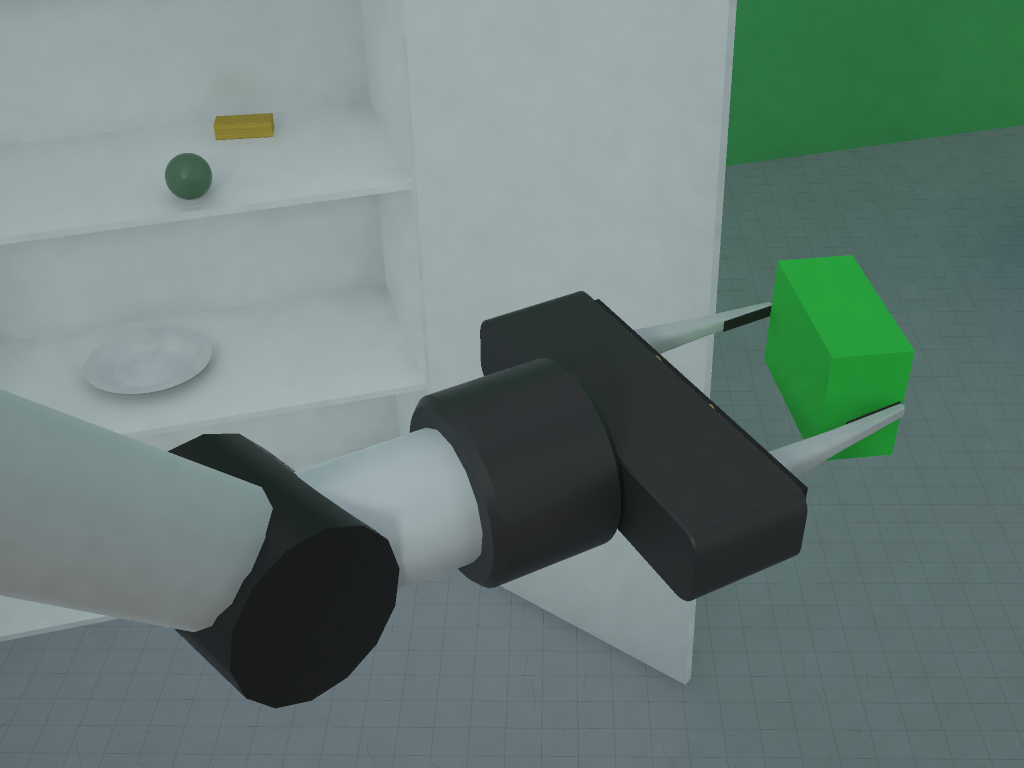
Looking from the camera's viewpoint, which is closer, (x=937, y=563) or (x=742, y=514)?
(x=742, y=514)

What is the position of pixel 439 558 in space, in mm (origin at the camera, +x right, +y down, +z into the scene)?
(-24, 57, 431)

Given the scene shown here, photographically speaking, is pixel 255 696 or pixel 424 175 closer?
pixel 255 696

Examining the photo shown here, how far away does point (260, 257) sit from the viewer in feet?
6.46

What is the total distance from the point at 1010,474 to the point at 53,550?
79.29 inches

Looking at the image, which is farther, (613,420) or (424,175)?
(424,175)

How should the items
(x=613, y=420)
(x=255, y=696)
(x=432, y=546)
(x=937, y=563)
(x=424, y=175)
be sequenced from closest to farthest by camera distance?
1. (x=255, y=696)
2. (x=432, y=546)
3. (x=613, y=420)
4. (x=424, y=175)
5. (x=937, y=563)

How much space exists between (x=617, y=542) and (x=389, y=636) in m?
0.37

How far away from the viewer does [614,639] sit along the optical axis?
1.79m

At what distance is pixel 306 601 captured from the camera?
0.40 meters

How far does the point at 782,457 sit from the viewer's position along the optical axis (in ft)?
1.51

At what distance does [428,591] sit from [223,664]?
5.044 feet

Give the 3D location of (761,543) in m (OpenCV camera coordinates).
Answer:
(0.081, 0.052, 0.428)

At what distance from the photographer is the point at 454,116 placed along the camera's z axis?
1.55 m

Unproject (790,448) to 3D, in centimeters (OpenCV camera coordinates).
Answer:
(9.8, 2.3, 46.4)

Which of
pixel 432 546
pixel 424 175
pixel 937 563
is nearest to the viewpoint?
pixel 432 546

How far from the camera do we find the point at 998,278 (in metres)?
2.66

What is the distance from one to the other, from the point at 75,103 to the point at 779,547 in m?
1.57

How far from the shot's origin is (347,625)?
41.5cm

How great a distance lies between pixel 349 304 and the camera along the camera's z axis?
2001 mm

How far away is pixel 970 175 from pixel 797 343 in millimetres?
2780

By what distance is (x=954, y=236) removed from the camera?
2.82 m

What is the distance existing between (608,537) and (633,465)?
3.1 centimetres
